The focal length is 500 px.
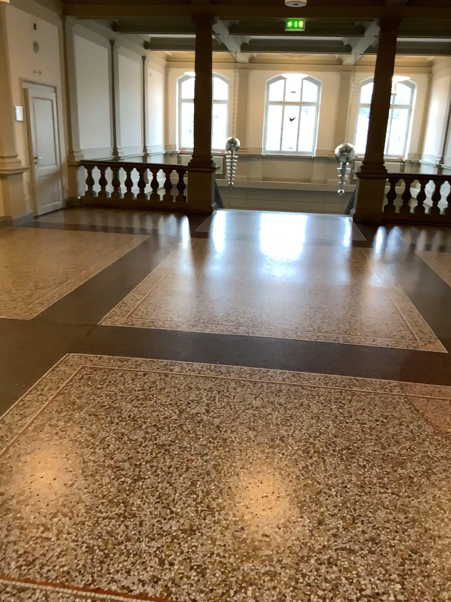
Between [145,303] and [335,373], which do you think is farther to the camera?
[145,303]

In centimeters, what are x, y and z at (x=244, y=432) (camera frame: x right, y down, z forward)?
(10, 73, 265)

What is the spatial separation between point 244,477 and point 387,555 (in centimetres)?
68

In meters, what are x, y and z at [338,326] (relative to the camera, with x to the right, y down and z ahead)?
(0.94, 0.27, 4.14)

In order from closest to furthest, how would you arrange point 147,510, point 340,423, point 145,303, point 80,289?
point 147,510
point 340,423
point 145,303
point 80,289

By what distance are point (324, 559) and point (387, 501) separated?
1.54 ft

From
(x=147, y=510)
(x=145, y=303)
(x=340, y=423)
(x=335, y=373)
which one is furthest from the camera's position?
(x=145, y=303)

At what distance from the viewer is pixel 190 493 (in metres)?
2.18

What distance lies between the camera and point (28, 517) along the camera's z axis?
203cm

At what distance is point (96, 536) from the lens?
1938 mm

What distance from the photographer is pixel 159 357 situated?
354 centimetres

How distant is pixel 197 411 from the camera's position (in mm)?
2838

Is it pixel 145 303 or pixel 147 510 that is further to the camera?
pixel 145 303

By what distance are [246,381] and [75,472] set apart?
127 cm

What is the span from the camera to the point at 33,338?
3734 mm

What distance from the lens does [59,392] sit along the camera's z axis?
2982 mm

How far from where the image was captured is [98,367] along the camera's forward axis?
3322 millimetres

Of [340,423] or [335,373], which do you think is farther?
[335,373]

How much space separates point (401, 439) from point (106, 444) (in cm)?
153

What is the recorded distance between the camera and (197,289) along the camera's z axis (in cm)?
498

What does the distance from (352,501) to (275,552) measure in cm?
47

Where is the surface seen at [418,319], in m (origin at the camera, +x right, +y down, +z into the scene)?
(1.69, 0.22, 4.38)

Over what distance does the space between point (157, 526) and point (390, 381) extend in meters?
1.90
